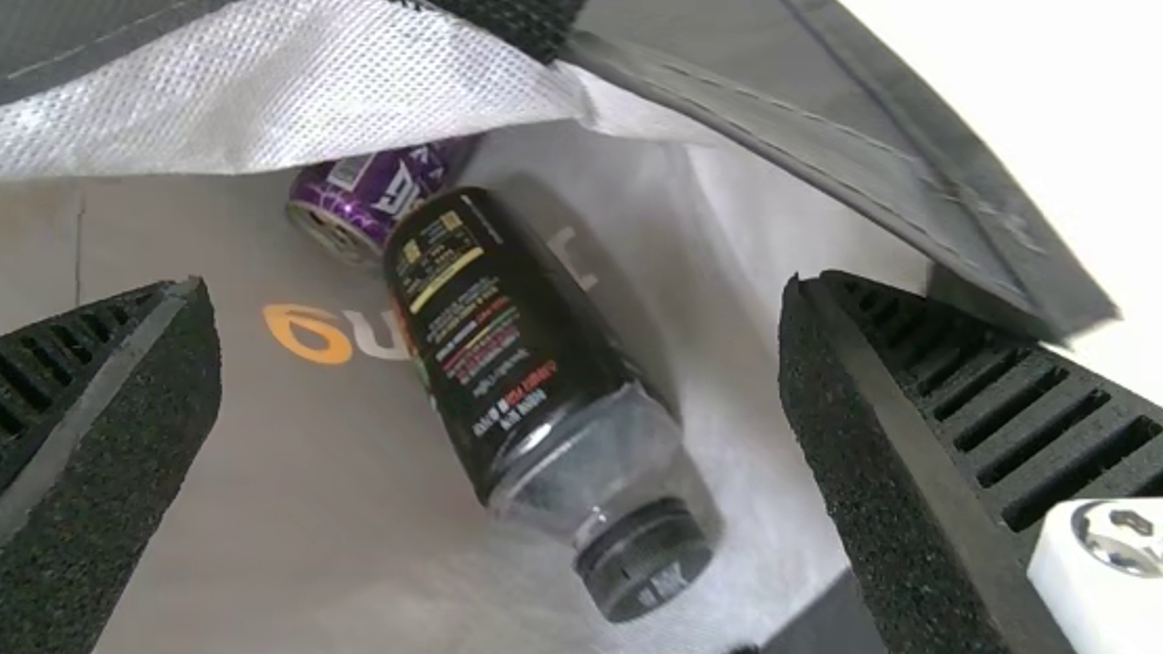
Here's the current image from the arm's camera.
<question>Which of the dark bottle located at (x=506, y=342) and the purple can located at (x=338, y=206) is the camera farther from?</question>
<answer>the purple can</answer>
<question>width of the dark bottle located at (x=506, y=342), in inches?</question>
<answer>around 2.4 in</answer>
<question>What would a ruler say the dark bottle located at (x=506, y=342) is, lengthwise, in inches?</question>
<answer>around 6.4 in</answer>
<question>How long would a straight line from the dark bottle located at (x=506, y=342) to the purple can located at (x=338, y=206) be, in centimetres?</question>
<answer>around 10.3 cm</answer>
